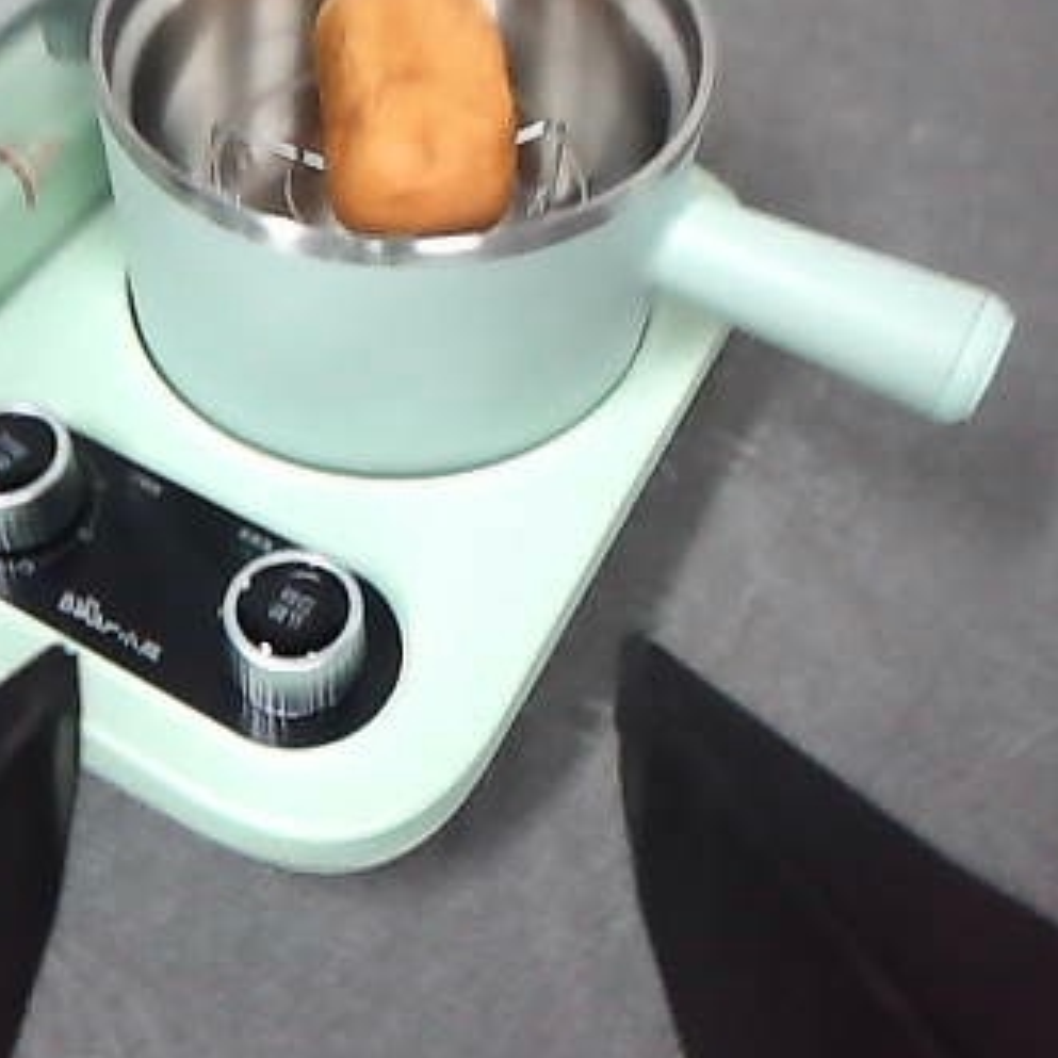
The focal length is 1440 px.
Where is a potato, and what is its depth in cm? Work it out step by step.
Location: (413, 100)
Edge pixels: (321, 104), (513, 92)
Size in pixels = √((513 - 321)² + (104 - 92)²) = 192 px
Actual size ≈ 4.9 cm
Distance = focal length · actual size / size in pixels = 1440 · 4.9 / 192 = 36.8 cm
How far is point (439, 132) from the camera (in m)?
0.355
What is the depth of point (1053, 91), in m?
0.578
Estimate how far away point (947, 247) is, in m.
0.519
